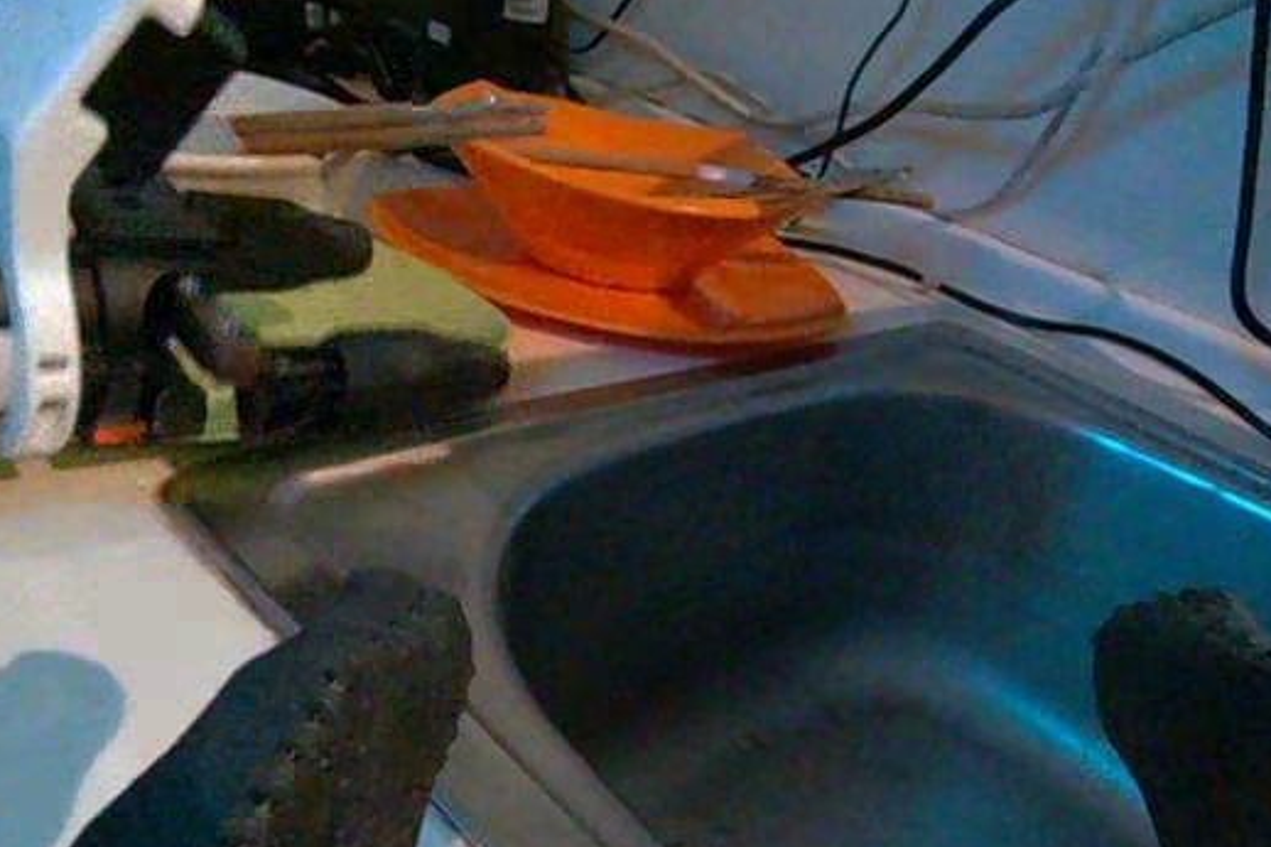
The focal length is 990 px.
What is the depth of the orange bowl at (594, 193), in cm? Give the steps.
Physical size ≈ 12.9 cm
Opposite edges: (469, 168), (770, 228)
Apparent size = √((770 − 469)² + (228 − 168)²) = 307 px
Distance = focal length × physical size / apparent size = 990 × 12.9 / 307 = 41.6 cm
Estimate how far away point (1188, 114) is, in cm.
46.9
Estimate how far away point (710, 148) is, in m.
0.52
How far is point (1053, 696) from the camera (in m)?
0.49
